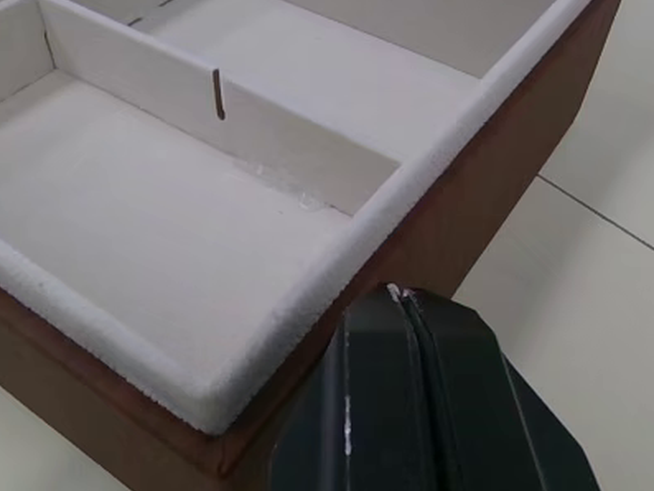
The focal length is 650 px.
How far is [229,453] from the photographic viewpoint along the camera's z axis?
0.086 meters

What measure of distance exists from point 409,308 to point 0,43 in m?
0.164

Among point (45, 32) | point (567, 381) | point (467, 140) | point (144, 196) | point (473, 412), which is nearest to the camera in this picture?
point (473, 412)

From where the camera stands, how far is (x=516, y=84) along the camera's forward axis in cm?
14.4

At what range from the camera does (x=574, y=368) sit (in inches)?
5.88

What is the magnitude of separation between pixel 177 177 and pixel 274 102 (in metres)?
0.035

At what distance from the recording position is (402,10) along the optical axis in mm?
207

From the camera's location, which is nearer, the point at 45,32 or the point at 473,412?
the point at 473,412

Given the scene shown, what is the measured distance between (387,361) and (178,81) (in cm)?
12.9

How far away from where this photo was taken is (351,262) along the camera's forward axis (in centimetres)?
9.8

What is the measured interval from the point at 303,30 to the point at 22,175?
10.3 centimetres

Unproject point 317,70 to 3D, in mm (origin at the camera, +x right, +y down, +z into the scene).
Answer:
(-3, -56, 207)

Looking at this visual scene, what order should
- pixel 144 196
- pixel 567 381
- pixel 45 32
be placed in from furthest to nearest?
pixel 45 32 → pixel 144 196 → pixel 567 381

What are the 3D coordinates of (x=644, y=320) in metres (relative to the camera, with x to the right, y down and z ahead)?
(0.081, 0.019, 0.159)

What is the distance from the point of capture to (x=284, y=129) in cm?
16.4

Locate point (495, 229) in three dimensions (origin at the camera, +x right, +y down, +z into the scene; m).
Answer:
(0.045, -0.004, 0.171)

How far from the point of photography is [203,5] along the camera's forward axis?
0.752ft

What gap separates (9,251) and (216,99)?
8.2 cm

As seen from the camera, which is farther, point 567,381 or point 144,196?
point 144,196

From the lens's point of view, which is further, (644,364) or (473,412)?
(644,364)

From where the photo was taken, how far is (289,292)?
92 mm

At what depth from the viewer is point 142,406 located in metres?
0.090

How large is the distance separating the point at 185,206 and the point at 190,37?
77 mm
